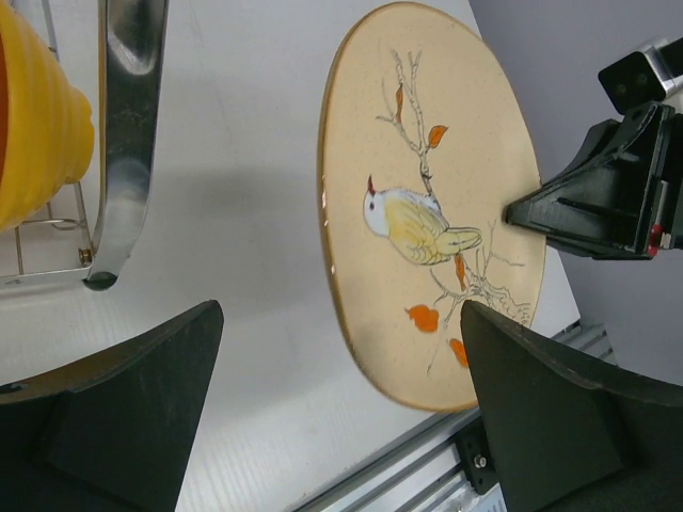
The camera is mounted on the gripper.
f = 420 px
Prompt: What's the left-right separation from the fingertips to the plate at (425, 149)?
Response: 4.2 cm to the right

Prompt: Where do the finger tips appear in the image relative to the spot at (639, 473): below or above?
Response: Above

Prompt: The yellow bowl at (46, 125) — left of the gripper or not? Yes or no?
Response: Yes

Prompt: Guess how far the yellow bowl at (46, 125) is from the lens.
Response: 19.1 cm

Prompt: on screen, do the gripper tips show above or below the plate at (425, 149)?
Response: Below

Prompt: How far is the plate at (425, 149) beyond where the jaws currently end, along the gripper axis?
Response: 9.6 cm

